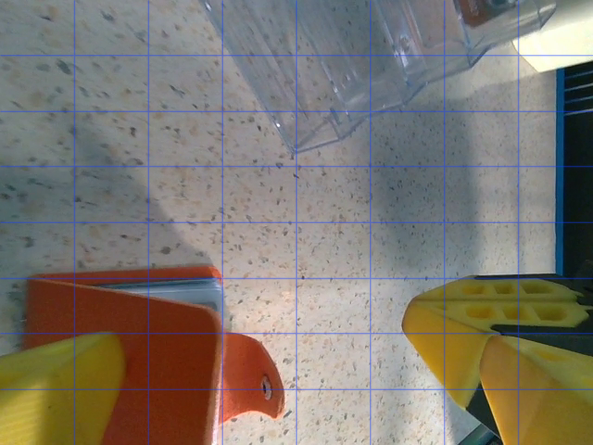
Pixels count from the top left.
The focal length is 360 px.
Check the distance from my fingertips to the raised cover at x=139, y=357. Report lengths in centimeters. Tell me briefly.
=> Around 4.0 centimetres to the raised cover at x=139, y=357.
